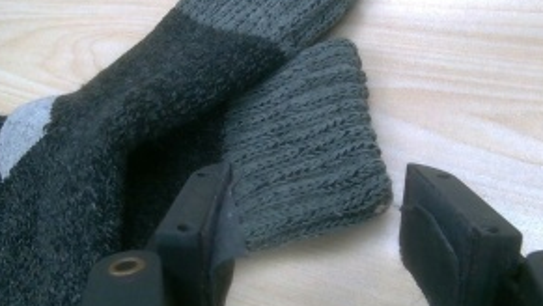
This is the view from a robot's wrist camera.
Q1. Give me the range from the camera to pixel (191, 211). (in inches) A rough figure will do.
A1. 3 inches.

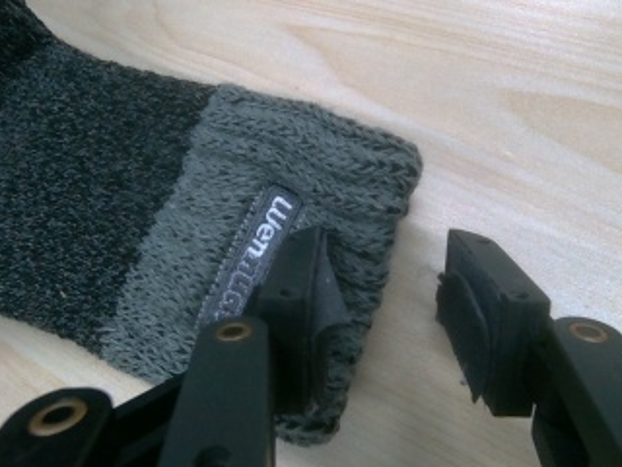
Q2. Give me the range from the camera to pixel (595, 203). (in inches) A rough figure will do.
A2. 4 inches.

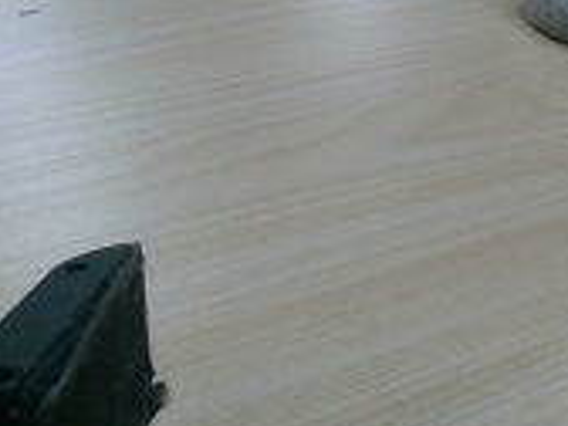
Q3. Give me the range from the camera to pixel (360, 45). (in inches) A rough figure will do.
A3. 12 inches.

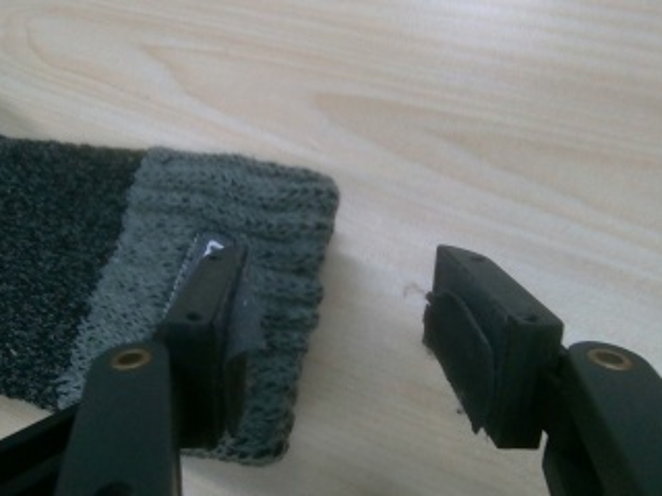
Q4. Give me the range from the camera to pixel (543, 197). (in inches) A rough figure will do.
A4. 6 inches.

